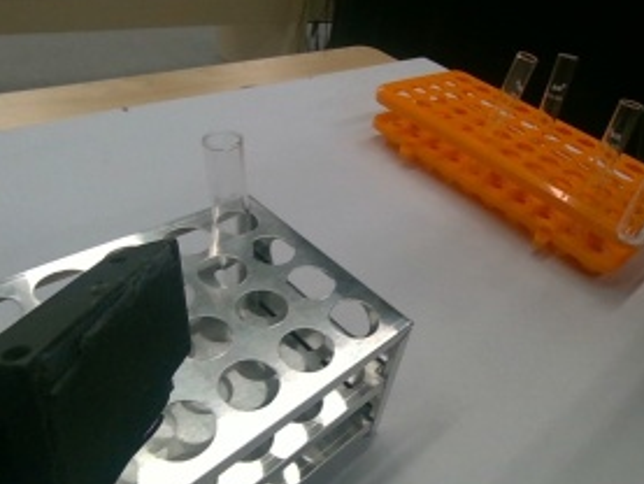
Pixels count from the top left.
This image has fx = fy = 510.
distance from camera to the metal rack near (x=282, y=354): 17.3 cm
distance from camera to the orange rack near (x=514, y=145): 38.0 cm
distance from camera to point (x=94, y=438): 6.8 cm
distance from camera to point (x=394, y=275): 32.0 cm
